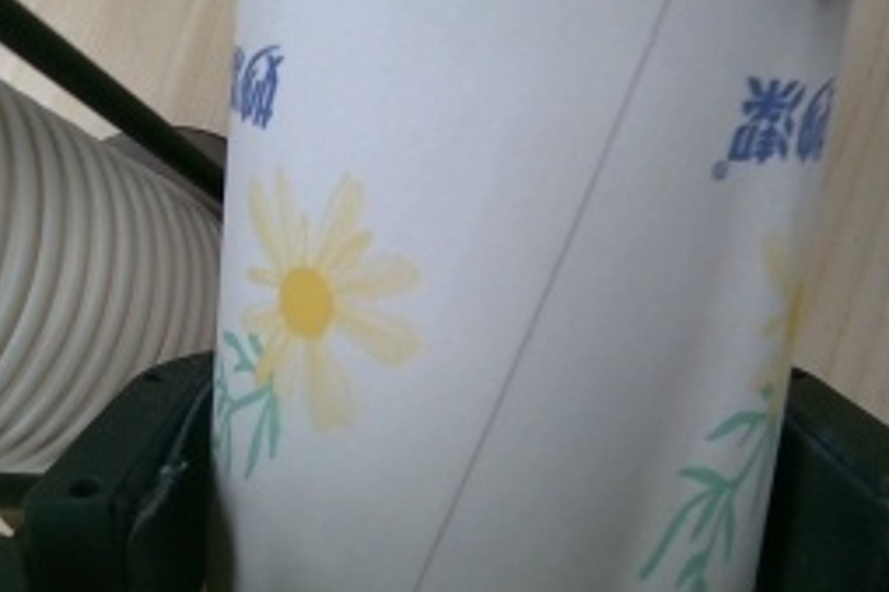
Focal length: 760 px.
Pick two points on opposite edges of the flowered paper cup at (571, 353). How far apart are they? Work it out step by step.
Real span ≈ 4.6 cm
Endpoints: (221, 330), (787, 368)
Apparent span = √((787 − 221)² + (368 − 330)²) = 567 px
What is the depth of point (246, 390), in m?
0.062
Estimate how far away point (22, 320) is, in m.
0.118
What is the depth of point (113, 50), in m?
0.221
